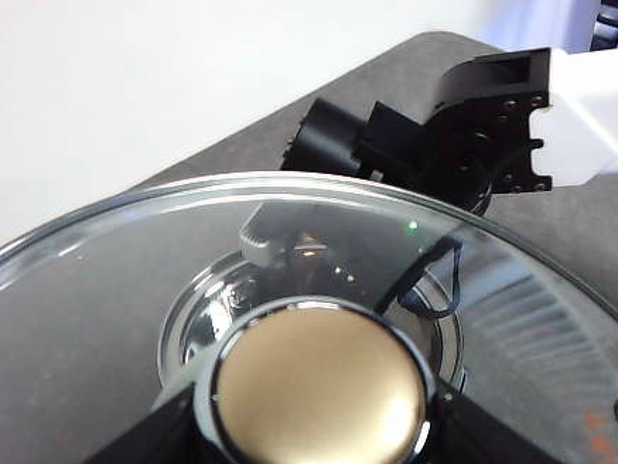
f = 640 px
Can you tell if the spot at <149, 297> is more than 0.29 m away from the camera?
nope
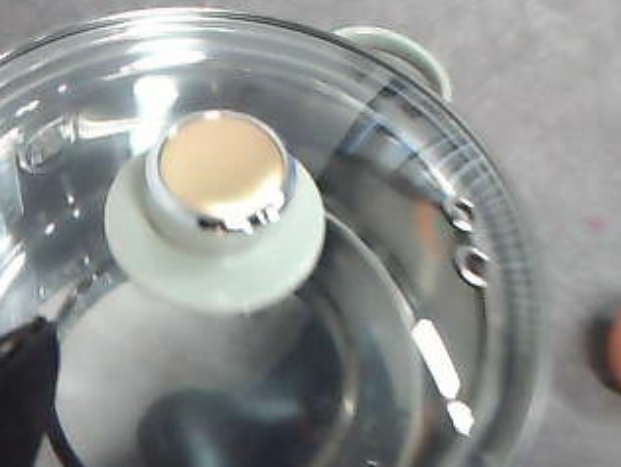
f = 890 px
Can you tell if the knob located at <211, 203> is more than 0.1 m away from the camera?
yep
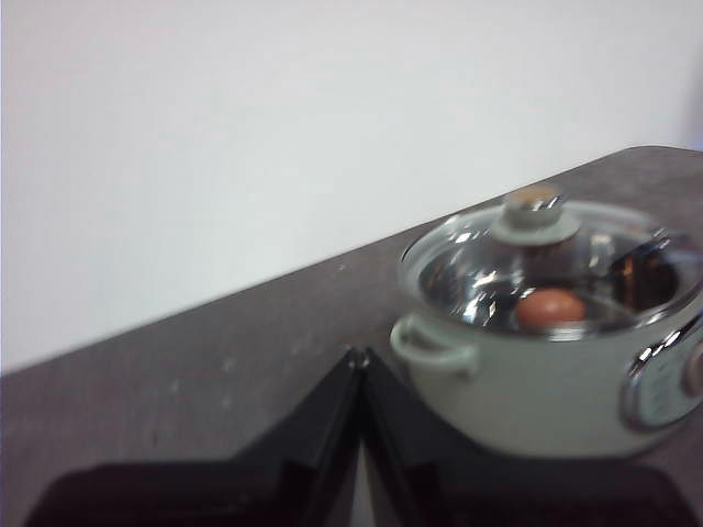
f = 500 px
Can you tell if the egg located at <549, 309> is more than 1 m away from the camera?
nope
